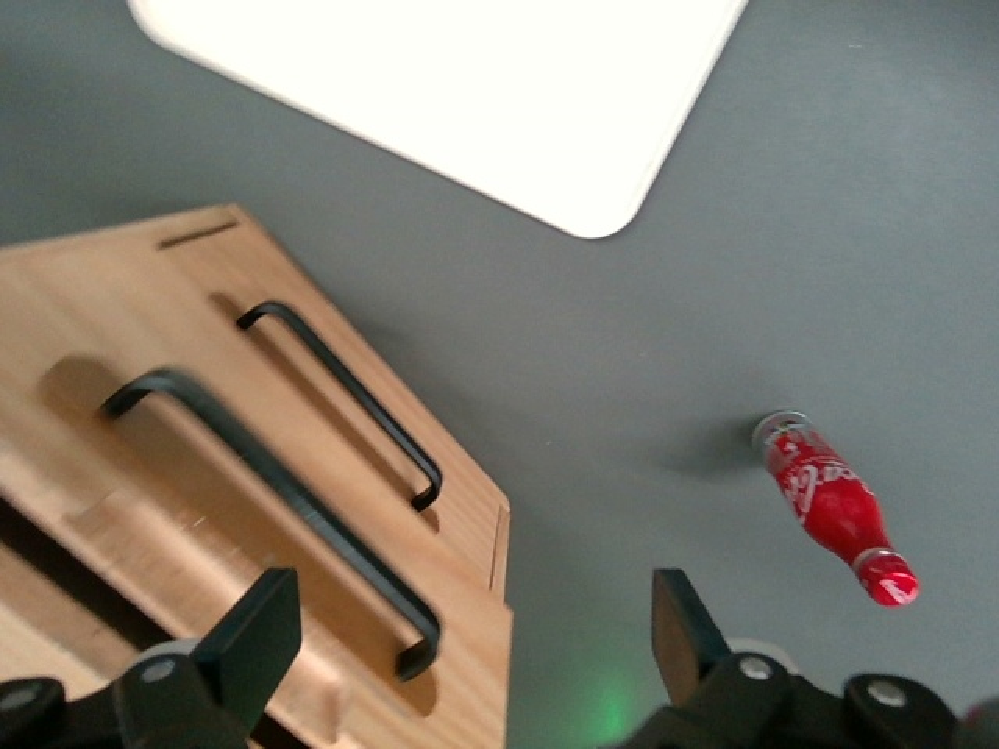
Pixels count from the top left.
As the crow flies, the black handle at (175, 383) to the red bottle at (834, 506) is 40.0 cm.
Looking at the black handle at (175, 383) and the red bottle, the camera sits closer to the black handle.
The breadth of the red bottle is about 5.3 cm.
